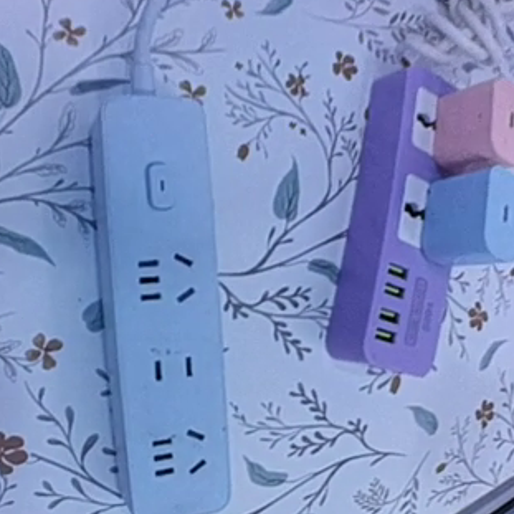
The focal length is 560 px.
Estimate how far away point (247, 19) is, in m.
0.248
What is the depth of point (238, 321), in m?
0.258
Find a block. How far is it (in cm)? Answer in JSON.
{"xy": [483, 121], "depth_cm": 22.0}
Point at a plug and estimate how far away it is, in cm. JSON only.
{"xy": [156, 228], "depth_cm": 21.3}
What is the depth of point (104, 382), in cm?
23.9
